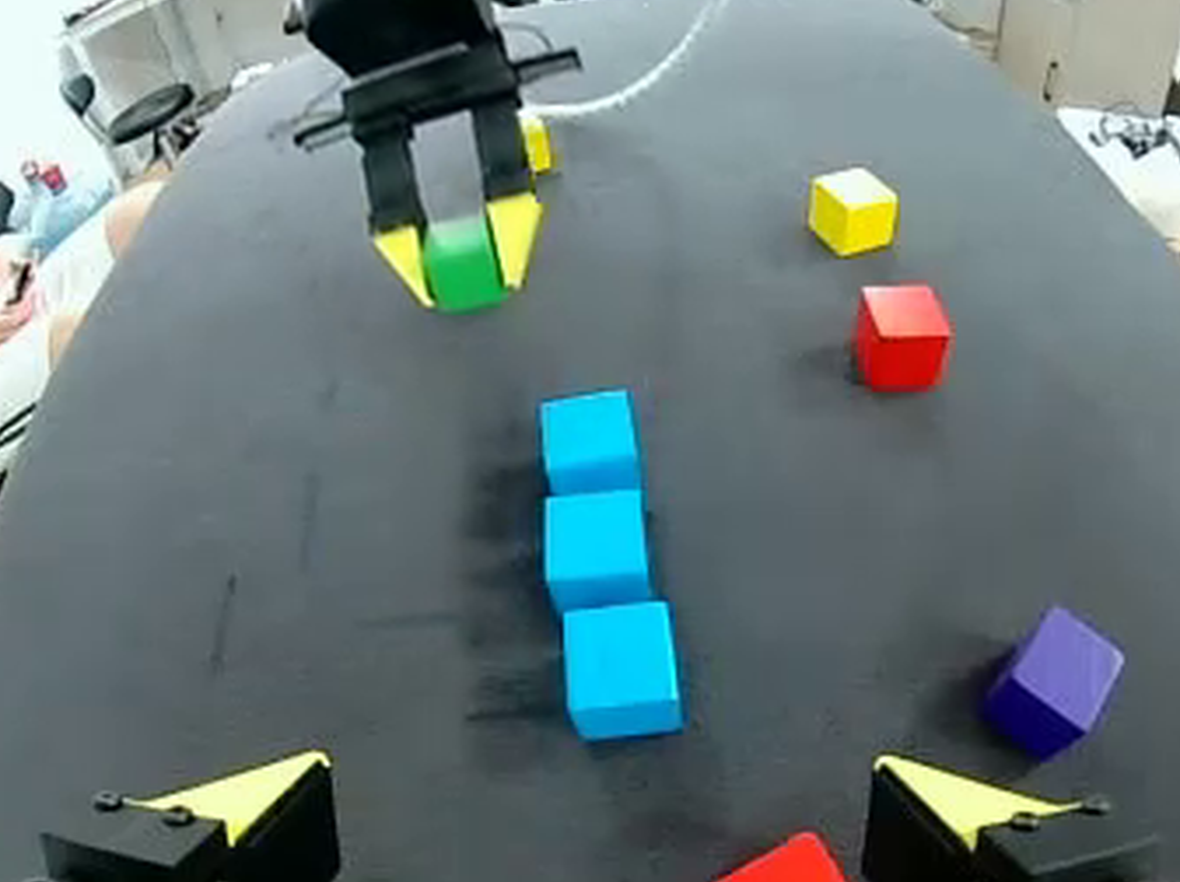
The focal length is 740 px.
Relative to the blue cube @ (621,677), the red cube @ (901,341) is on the right in the image.
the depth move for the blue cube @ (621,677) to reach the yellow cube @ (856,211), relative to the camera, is farther
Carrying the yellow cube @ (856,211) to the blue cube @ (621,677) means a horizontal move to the left in the frame.
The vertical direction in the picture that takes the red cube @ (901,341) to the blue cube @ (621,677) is down.
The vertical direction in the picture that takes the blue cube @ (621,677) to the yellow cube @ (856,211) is up.
